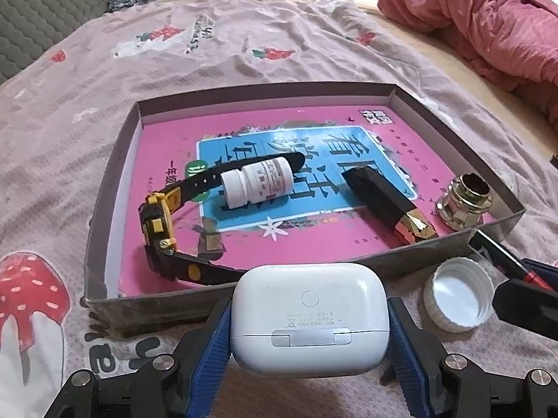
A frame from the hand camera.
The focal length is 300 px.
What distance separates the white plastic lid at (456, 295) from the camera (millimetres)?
It's 187 mm away.
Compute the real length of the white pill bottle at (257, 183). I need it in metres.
Approximately 0.048 m.
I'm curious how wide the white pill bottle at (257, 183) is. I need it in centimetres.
Best guess: 2.7 cm.
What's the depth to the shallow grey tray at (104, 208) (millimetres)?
Estimated at 163 mm.
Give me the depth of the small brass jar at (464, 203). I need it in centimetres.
Roughly 20.3 cm.
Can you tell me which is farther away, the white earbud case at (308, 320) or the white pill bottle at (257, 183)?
The white pill bottle is the farther one.
